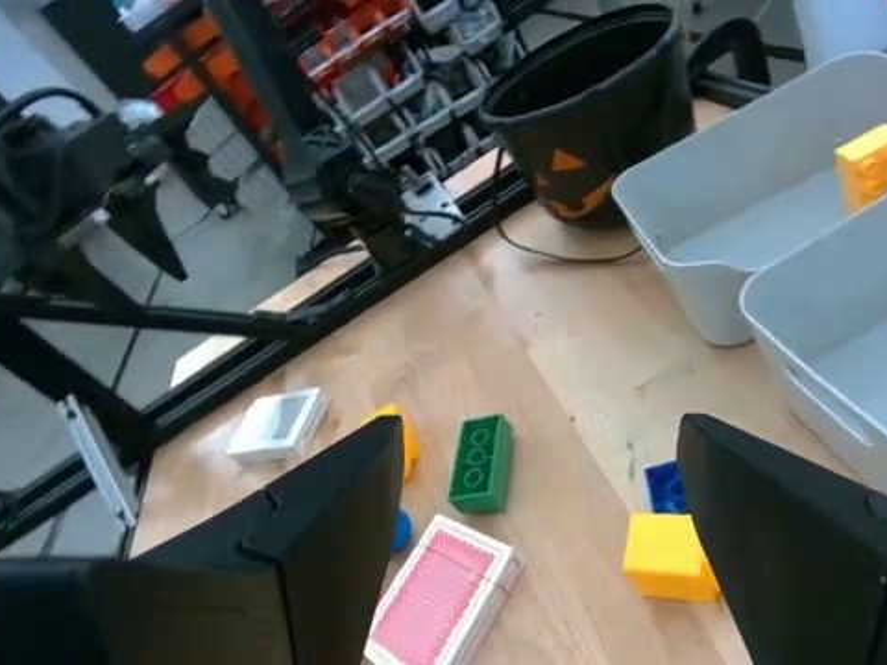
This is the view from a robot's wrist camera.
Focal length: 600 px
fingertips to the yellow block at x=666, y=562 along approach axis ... 13 centimeters.
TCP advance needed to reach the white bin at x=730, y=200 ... 37 centimeters.
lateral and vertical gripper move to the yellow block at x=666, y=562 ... Right by 8 centimeters and down by 14 centimeters.
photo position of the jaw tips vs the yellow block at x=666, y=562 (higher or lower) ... Higher.
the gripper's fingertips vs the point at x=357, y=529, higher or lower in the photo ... Higher.
